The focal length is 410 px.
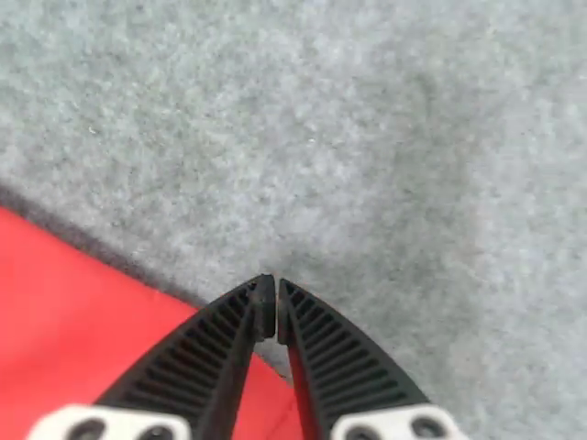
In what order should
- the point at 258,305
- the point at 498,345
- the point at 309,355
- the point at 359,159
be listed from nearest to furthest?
the point at 309,355 < the point at 258,305 < the point at 359,159 < the point at 498,345

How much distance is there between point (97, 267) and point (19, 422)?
1.95 inches

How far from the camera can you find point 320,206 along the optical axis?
15.0 cm

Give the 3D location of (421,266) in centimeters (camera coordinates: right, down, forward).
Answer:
(4.8, 1.8, 16.6)

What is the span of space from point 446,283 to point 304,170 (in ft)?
0.25

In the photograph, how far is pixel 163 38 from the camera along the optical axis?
0.13 meters

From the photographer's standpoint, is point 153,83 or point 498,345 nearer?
point 153,83

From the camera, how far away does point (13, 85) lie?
0.12m

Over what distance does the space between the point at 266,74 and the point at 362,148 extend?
0.04 metres

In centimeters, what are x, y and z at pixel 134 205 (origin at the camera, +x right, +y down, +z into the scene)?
(-5.2, -0.5, 12.9)

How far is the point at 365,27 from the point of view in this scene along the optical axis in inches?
5.85

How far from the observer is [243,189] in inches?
5.51

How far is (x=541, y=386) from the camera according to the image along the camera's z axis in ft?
0.65

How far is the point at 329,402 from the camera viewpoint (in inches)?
3.22

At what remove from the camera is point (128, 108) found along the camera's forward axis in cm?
12.6

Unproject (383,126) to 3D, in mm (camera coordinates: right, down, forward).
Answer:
(30, -35, 155)

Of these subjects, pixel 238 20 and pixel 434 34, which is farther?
pixel 434 34

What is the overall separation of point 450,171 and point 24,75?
14.8 cm

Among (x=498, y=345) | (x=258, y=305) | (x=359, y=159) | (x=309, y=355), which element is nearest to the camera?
(x=309, y=355)

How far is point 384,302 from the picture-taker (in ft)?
0.53

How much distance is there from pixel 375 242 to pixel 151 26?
105 mm

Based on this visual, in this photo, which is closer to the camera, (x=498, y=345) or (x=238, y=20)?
(x=238, y=20)

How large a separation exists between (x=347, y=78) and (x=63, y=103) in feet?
0.30
